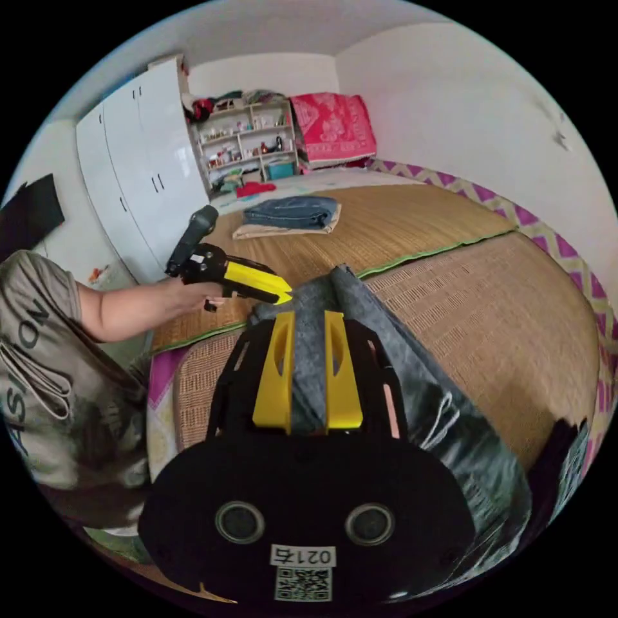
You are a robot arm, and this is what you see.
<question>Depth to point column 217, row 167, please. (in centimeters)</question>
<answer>269.4 centimeters</answer>
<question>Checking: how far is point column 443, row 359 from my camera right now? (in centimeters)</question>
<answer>40.7 centimeters</answer>
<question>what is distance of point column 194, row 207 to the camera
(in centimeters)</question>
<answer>250.5 centimeters</answer>
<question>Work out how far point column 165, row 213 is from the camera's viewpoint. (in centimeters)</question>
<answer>232.4 centimeters</answer>
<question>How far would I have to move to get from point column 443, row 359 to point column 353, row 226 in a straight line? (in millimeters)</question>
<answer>848 millimeters</answer>
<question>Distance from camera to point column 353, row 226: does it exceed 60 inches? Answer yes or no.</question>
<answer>No</answer>
